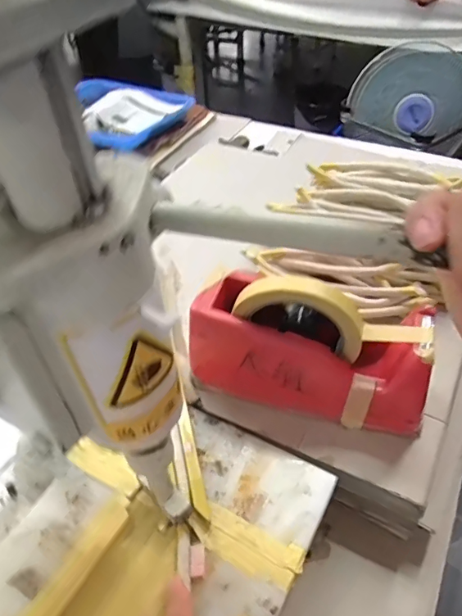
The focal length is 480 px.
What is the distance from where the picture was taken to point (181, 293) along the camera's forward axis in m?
0.530

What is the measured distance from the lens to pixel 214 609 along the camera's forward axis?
318 mm

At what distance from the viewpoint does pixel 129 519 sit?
14.13 inches

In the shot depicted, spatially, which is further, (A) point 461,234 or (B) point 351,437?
(B) point 351,437

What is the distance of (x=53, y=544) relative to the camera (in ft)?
1.161

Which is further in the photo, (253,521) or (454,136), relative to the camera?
(454,136)

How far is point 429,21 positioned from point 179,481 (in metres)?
1.793

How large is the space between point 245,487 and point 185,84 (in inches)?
81.50

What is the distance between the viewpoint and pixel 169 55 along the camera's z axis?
6.523ft

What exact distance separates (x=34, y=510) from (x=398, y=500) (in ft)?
0.928

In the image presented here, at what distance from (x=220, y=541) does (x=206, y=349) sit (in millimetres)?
146

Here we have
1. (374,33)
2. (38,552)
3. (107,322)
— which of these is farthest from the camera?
(374,33)

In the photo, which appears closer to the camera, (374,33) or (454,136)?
(454,136)

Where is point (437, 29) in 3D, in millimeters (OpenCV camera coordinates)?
(696, -936, 1610)

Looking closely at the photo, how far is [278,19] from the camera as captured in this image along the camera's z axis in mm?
1828

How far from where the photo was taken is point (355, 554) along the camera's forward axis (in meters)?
0.396

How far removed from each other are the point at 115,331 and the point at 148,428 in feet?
0.243

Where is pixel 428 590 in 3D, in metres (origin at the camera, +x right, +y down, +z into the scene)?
(0.153, 0.218, 0.370)

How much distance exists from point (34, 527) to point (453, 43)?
6.091ft

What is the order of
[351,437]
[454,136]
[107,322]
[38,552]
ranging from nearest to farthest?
[107,322] → [38,552] → [351,437] → [454,136]

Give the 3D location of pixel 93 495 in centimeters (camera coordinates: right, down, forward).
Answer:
(-10.8, 14.9, 37.8)

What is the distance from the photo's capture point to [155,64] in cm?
206.4

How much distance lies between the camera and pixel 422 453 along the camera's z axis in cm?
38.9
